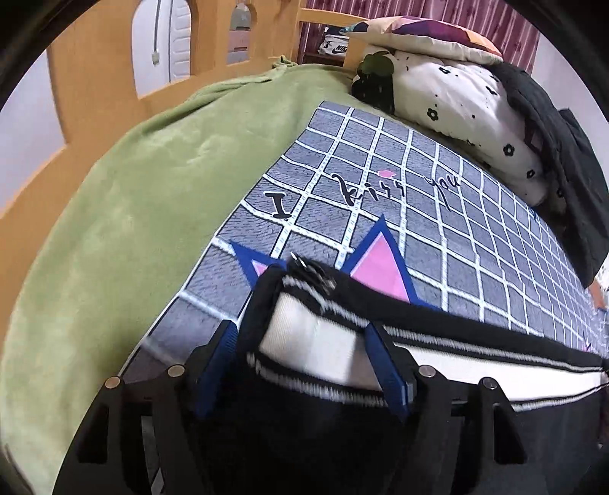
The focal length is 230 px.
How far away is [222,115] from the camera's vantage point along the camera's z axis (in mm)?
252

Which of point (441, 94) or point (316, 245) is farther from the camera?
point (441, 94)

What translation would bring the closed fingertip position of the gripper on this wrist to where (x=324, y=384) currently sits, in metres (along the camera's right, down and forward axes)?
(0.011, 0.022, -0.031)

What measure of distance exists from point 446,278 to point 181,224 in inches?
7.99

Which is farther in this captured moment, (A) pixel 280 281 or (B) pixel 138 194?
(B) pixel 138 194

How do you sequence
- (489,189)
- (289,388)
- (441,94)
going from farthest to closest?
1. (441,94)
2. (489,189)
3. (289,388)

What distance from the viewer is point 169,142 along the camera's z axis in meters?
0.207

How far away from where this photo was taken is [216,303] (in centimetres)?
12.2

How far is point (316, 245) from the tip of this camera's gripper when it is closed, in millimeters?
55

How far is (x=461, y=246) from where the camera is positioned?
7.15 inches

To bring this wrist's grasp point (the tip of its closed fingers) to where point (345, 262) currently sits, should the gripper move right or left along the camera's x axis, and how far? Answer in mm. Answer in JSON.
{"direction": "right", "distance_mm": 30}

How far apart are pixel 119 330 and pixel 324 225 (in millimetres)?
153

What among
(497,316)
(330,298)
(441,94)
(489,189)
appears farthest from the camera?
(441,94)

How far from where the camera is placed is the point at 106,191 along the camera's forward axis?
0.150 meters

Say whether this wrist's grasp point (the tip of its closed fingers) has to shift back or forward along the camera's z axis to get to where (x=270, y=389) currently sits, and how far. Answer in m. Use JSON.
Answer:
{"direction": "back", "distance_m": 0.035}

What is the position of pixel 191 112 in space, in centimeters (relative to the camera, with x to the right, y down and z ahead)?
(-15.6, -21.7, 25.7)

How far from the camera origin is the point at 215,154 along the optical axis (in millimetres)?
203

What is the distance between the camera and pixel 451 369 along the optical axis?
10.9 cm

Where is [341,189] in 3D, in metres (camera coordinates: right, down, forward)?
(0.036, -0.065, 0.196)

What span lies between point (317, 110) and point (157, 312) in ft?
0.924

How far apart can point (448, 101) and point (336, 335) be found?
0.445 m

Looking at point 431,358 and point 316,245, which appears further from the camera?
point 316,245

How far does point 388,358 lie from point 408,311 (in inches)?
2.30

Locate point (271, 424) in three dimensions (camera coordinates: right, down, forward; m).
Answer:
(-0.013, 0.071, 0.086)

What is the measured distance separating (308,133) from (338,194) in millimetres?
109

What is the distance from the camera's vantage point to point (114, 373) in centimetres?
8.4

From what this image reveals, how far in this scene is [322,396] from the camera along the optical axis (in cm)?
9.7
